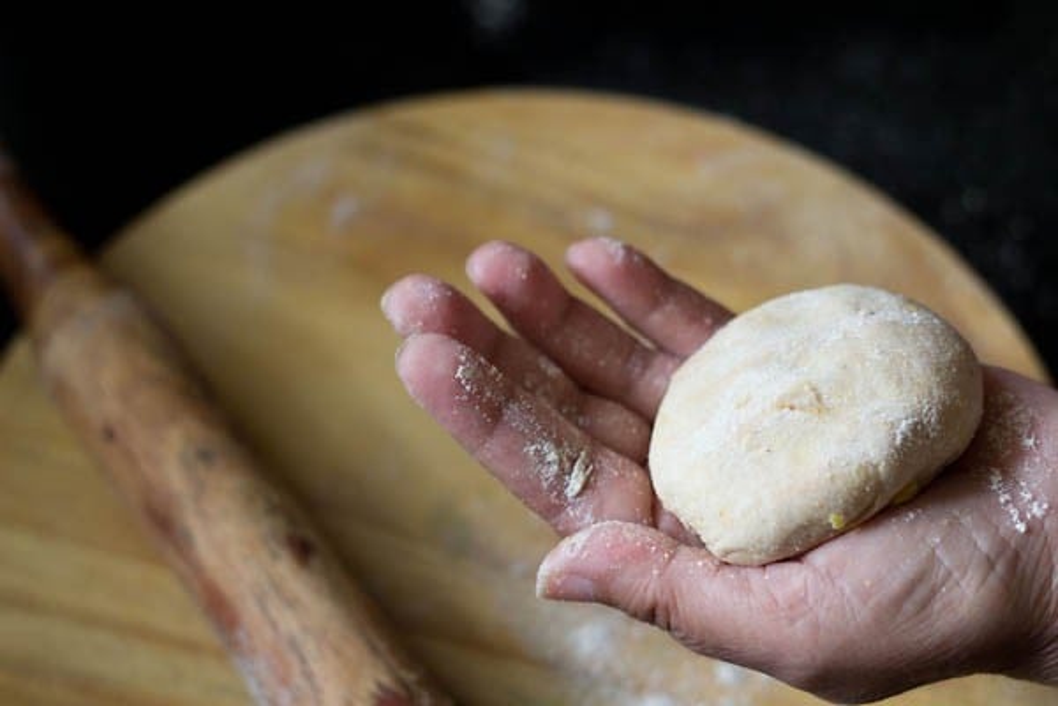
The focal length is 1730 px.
Q1. Measure the ball of dough for me, longest side. Use inches. Number only.
A1. 2.8

